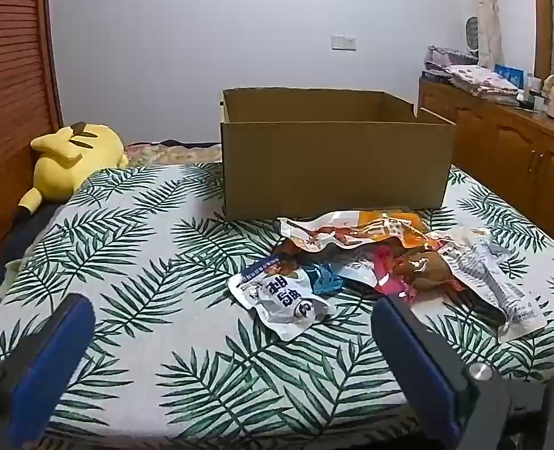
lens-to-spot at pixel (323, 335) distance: 27.4 cm
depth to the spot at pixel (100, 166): 100.2 cm
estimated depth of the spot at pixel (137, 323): 27.1 cm
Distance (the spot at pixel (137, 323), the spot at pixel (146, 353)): 3.7 cm
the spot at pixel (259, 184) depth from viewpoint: 40.4 cm
